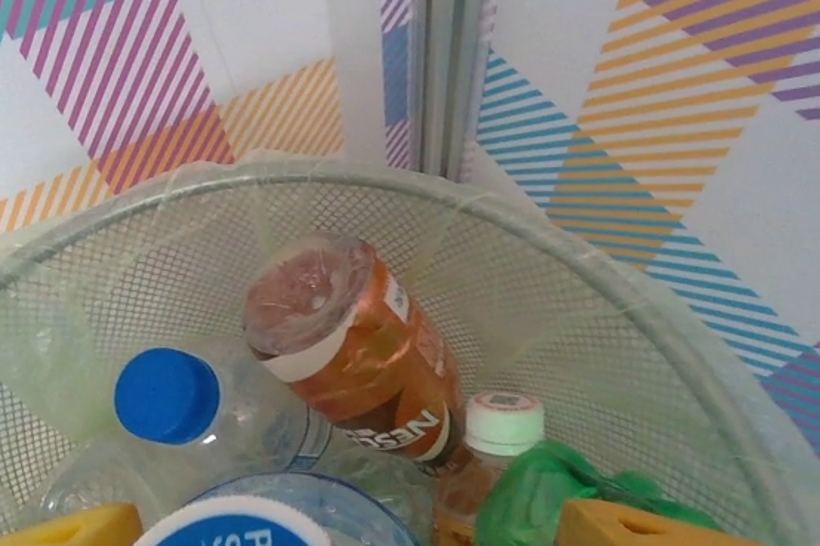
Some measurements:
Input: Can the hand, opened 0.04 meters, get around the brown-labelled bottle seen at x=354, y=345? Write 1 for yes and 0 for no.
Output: 0
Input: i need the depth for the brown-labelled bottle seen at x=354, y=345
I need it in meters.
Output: 0.182
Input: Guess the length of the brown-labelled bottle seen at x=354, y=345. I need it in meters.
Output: 0.103
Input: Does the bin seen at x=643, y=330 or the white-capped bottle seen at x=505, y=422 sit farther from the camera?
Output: white-capped bottle
